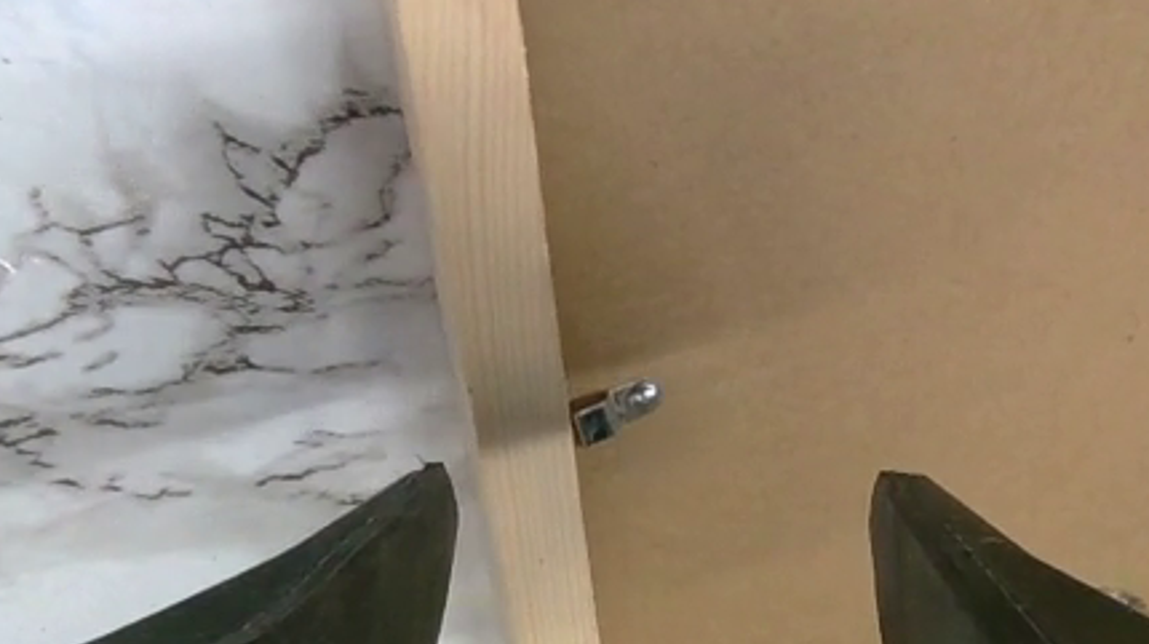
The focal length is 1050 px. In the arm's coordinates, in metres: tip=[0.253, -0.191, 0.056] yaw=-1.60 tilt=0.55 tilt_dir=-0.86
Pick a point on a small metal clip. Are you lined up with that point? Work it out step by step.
Small metal clip: pixel (610, 410)
Where the gripper would land: (597, 394)
Gap right in the image ≈ 0.002 m
Gap up in the image ≈ -0.003 m
Image right, in the arm's axes = (cos(yaw), sin(yaw)) = (cos(-1.60), sin(-1.60)) = (-0.029, -1.000)
Image up, in the arm's axes = (-sin(yaw), cos(yaw)) = (1.000, -0.029)
Move = gap right × image right + gap up × image up = 0.002 × (-0.029, -1.000) + (-0.003) × (1.000, -0.029) = (-0.003, -0.002) m
Goal = tip + move = (0.253, -0.191) + (-0.003, -0.002) = (0.250, -0.193) m
Distance to move = √((-0.003)² + (-0.002)²) = 0.004 m
Lined up (within 0.02 m)? 0.004 < 0.02, so yes
